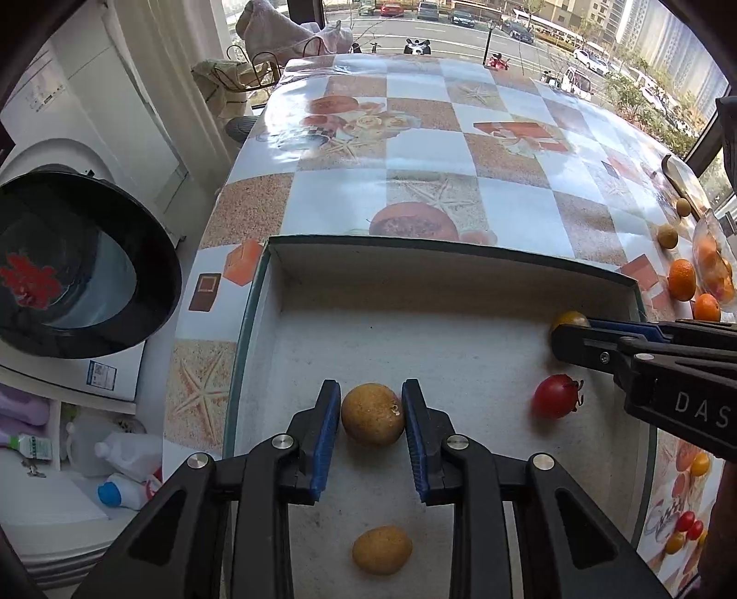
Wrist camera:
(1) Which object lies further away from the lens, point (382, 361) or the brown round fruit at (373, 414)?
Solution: Point (382, 361)
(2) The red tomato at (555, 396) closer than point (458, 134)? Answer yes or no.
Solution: Yes
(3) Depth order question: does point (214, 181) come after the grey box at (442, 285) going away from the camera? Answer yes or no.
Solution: Yes
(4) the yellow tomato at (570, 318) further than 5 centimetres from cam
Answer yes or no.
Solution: Yes
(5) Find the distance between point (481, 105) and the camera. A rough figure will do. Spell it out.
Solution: Twenty-two centimetres
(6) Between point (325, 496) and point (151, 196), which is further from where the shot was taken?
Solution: Point (151, 196)
